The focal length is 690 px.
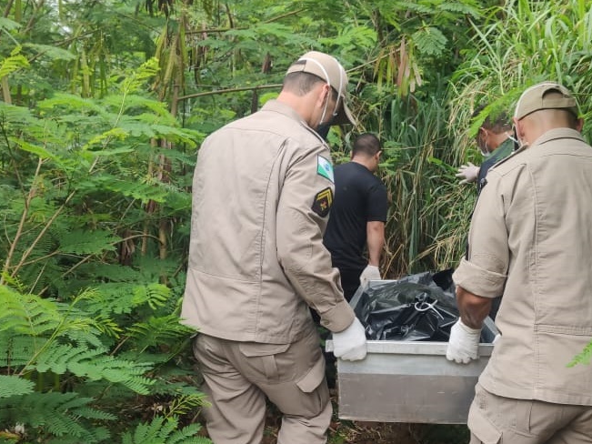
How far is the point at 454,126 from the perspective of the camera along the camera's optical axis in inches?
220

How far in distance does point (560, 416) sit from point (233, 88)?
2328mm

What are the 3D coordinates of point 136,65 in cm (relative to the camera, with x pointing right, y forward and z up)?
(-93, 412, 91)

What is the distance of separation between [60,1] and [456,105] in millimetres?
3297

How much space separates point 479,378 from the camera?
2.46 m

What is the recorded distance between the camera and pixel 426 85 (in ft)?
20.4

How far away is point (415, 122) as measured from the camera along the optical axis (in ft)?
19.9

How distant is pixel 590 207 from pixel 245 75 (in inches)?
89.1

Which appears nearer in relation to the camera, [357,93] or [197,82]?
[197,82]

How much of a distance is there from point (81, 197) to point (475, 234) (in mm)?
1554

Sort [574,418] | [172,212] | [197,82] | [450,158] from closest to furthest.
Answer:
[574,418]
[172,212]
[197,82]
[450,158]

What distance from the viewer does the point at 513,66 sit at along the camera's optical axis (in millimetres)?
5195

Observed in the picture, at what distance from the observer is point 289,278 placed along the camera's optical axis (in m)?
2.76

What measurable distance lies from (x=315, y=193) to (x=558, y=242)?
0.95m

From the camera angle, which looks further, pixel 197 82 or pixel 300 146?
pixel 197 82

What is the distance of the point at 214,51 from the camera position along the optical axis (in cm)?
393

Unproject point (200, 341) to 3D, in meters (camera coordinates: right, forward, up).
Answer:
(-0.39, 2.86, -0.49)

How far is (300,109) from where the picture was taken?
299 centimetres

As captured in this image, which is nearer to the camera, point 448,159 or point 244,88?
point 244,88

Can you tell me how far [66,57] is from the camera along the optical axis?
290cm

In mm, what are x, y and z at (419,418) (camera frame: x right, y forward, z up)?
(486, 2672, -774)

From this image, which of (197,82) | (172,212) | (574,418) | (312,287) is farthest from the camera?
(197,82)

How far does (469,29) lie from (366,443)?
12.7 feet
